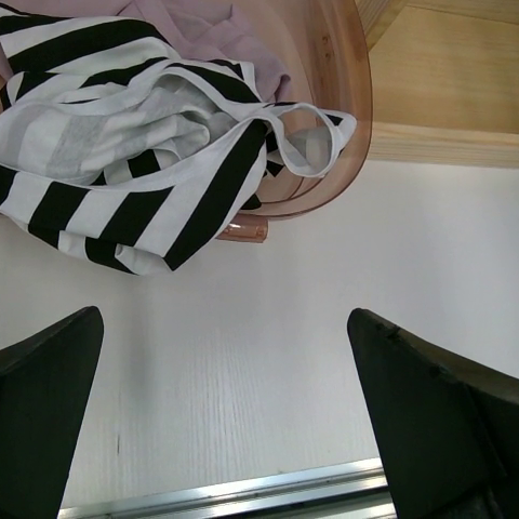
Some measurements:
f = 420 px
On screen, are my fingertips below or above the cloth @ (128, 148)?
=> below
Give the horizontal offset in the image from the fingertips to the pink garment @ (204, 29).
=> left by 1.2 inches
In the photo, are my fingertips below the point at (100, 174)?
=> yes
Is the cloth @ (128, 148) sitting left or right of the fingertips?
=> left
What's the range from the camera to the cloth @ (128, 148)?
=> about 10.4 inches
